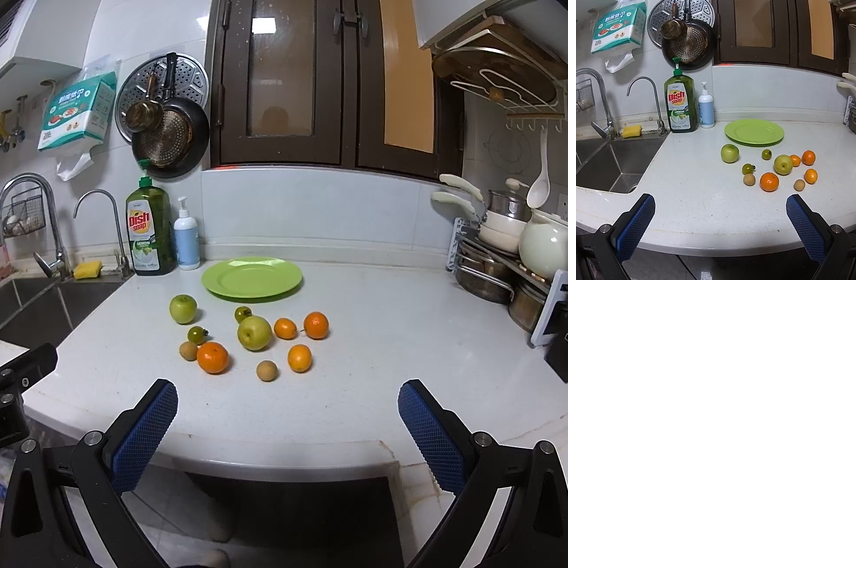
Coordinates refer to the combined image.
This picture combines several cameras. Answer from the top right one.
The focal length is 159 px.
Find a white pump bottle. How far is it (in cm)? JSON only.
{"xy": [706, 107], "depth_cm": 59.8}
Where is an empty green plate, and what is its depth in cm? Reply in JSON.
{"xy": [753, 132], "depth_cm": 59.0}
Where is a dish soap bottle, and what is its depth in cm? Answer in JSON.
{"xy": [681, 103], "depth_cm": 55.4}
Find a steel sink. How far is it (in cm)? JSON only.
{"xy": [592, 163], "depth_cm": 51.9}
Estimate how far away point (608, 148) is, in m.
0.628
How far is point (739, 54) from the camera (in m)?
0.629
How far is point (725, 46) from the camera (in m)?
0.610
